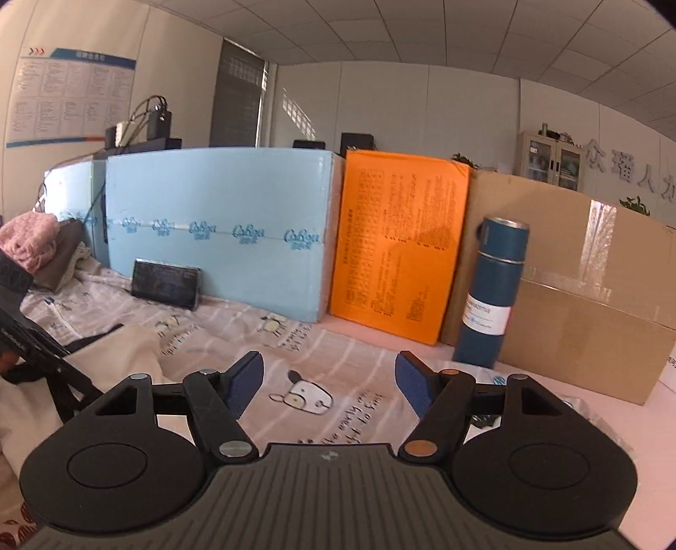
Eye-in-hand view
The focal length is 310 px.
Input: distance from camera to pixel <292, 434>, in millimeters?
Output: 286 mm
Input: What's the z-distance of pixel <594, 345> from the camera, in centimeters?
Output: 34.5 cm
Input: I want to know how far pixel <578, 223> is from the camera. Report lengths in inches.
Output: 13.2 in
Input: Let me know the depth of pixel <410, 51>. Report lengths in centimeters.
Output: 299.8 cm
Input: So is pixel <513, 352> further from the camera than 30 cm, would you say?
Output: yes
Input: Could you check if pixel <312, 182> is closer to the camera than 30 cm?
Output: no
